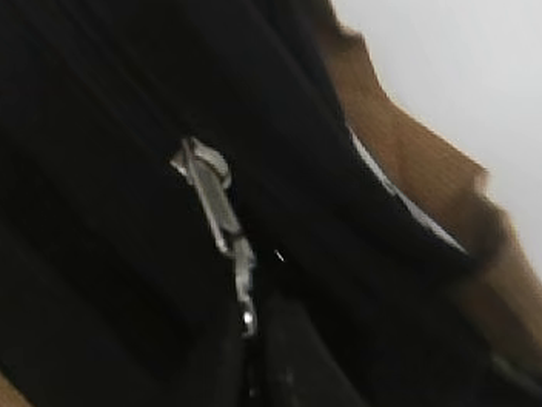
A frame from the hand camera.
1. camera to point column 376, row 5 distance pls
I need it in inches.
Relative to the camera, point column 376, row 5 sits at a depth of 14.0in.
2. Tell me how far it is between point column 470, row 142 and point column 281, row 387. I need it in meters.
The direct distance between point column 470, row 142 and point column 281, row 387 works out to 0.275m.
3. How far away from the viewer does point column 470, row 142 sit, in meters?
The estimated depth of point column 470, row 142 from the camera is 0.347m.
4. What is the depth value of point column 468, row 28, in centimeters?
Along the camera's viewing axis, point column 468, row 28 is 35.6cm out.
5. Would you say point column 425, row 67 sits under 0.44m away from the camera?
yes
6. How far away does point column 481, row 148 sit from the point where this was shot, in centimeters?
Point column 481, row 148 lies at roughly 34.7cm from the camera.
